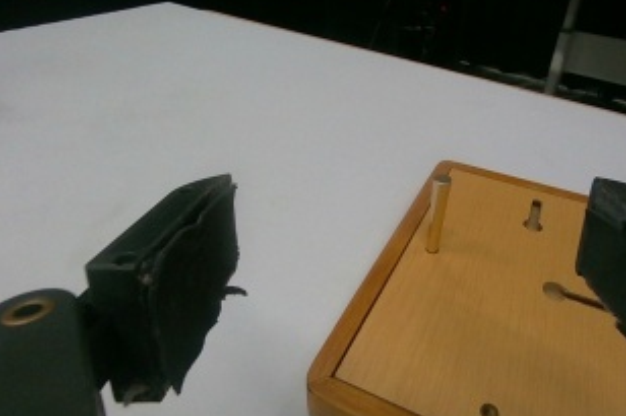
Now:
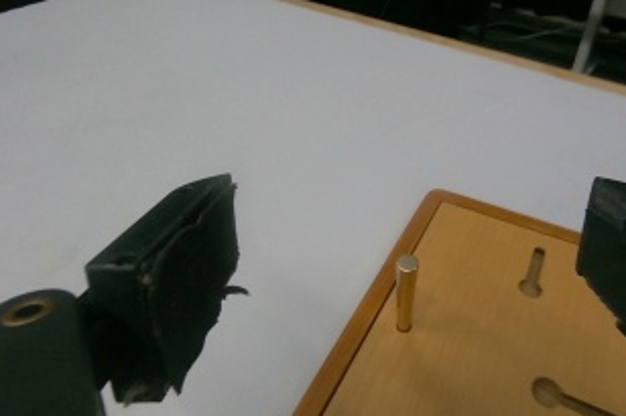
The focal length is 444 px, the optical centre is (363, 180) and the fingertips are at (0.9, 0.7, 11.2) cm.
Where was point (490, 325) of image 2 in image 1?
[503, 249]
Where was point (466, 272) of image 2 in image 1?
[478, 215]
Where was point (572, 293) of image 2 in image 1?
[566, 231]
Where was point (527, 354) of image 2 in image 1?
[535, 267]
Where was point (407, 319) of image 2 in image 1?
[435, 243]
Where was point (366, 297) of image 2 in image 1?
[396, 232]
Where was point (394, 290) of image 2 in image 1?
[420, 225]
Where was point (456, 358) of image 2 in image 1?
[478, 270]
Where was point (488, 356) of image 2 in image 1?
[504, 269]
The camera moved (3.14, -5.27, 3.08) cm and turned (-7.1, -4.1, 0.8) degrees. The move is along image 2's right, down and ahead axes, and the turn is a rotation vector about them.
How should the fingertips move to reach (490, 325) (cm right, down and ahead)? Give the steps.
Same point in image 1: (503, 249)
Lens distortion: small
With the camera's turn undone = (503, 249) rotated by (7.1, 4.1, -0.8) degrees = (538, 192)
Parallax in y = 192 - 325 = -133 px
Pixels from centre = 192 - 180 = 12 px
Depth = (focal length * move down - pixels from centre * move ahead) / parallax = (444 * (-5.27) - 12 * 3.08) / (-133) = (-2339.88 - 36.96) / (-133) = -2376.84 / (-133) = 17.9 cm
Right of the camera = (x - centre x) * depth / focal length = (490 - 363) * 17.9 / 444 = 5.1 cm
Down from the camera = (y - centre y) * depth / focal length = (325 - 180) * 17.9 / 444 = 5.8 cm
Offset = (right, down, depth) - fingertips = (5.1, 5.8, 17.9) - (0.9, 0.7, 11.2) = (4.2, 5.1, 6.7) cm
Between the fingers? no
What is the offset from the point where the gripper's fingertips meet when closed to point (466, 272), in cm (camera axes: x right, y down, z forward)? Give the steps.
Same point in image 1: (478, 215)
Lens distortion: small
With the camera's turn undone = (478, 215) rotated by (7.1, 4.1, -0.8) degrees = (512, 158)
Parallax in y = 158 - 272 = -114 px
Pixels from centre = 158 - 180 = -22 px
Depth = (focal length * move down - pixels from centre * move ahead) / parallax = (444 * (-5.27) - (-22) * 3.08) / (-114) = (-2339.88 - (-67.76)) / (-114) = -2272.12 / (-114) = 19.9 cm
Right of the camera = (x - centre x) * depth / focal length = (466 - 363) * 19.9 / 444 = 4.6 cm
Down from the camera = (y - centre y) * depth / focal length = (272 - 180) * 19.9 / 444 = 4.1 cm
Offset = (right, down, depth) - fingertips = (4.6, 4.1, 19.9) - (0.9, 0.7, 11.2) = (3.7, 3.4, 8.7) cm
Between the fingers? no
